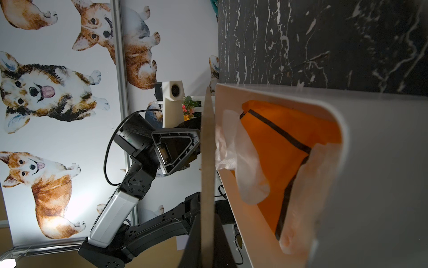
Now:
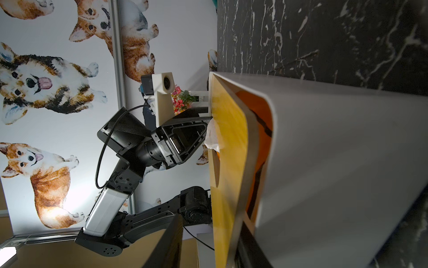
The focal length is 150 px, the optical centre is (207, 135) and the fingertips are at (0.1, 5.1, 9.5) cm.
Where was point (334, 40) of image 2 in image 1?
[347, 41]
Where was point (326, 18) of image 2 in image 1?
[337, 19]
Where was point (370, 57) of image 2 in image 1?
[388, 56]
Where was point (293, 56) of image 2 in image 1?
[301, 58]
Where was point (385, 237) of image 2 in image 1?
out of view
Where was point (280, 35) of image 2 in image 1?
[286, 38]
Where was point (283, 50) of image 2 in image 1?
[290, 53]
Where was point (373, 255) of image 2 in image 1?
out of view
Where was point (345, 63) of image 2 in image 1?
[360, 63]
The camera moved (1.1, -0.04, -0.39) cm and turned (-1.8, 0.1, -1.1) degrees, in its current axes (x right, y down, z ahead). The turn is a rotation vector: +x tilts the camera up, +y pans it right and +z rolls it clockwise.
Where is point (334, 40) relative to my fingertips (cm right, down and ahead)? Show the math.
Match in image 1: (347, 41)
Lens distortion: small
With the camera's turn undone = (347, 41) rotated by (1.8, -0.1, 1.1) degrees = (351, 37)
Shift in x = 351 − 334 = 17 px
Pixels from centre = 351 − 207 = 144 px
Depth = (focal length × move right − pixels from centre × move ahead) / shift = (150 × 1.1 − 144 × (-0.39)) / 17 = (165 − (-56.16)) / 17 = 221.16 / 17 = 13.0 cm
Right of the camera ≈ 11.0 cm
Down from the camera ≈ -7.7 cm
Offset = (right, down, depth) − fingertips = (11.0, -7.7, 13.0) − (0.1, 5.1, 9.5) = (10.9, -12.8, 3.5) cm
Between the fingers? no
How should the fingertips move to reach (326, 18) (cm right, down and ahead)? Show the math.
Match in image 1: (337, 19)
Lens distortion: small
With the camera's turn undone = (337, 19) rotated by (1.8, -0.1, 1.1) degrees = (342, 14)
Shift in x = 342 − 326 = 16 px
Pixels from centre = 342 − 207 = 135 px
Depth = (focal length × move right − pixels from centre × move ahead) / shift = (150 × 1.1 − 135 × (-0.39)) / 16 = (165 − (-52.65)) / 16 = 217.65 / 16 = 13.6 cm
Right of the camera ≈ 10.8 cm
Down from the camera ≈ -10.0 cm
Offset = (right, down, depth) − fingertips = (10.8, -10.0, 13.6) − (0.1, 5.1, 9.5) = (10.7, -15.1, 4.1) cm
Between the fingers? no
